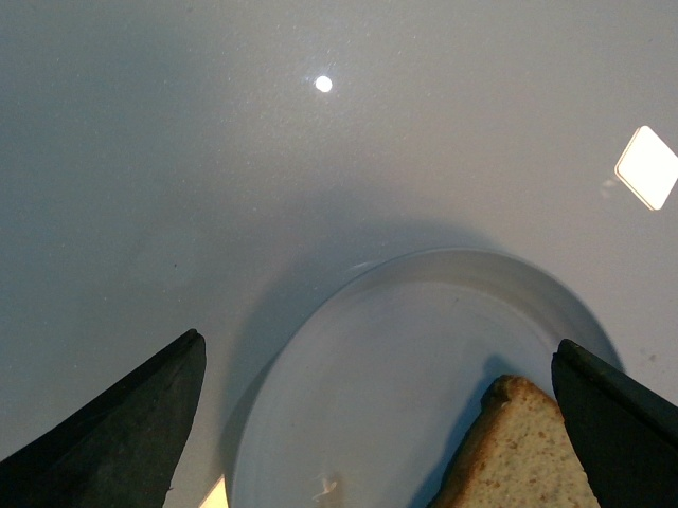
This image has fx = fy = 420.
Between the spot at pixel <361, 91> and the spot at pixel <283, 492>, the object deeper in the scene is the spot at pixel <361, 91>.
The spot at pixel <120, 146> appears at a camera distance of 17.6 cm.
Of the two, the spot at pixel <476, 30> and the spot at pixel <56, 204>, the farther is the spot at pixel <476, 30>.
Seen from the camera, the spot at pixel <324, 269> lies at a depth of 19.5 cm.
distance from the spot at pixel <476, 30> to the spot at pixel <324, 269> is roughly 16.5 cm
The estimated depth of the spot at pixel <337, 410> from the camera is 18.2 cm.
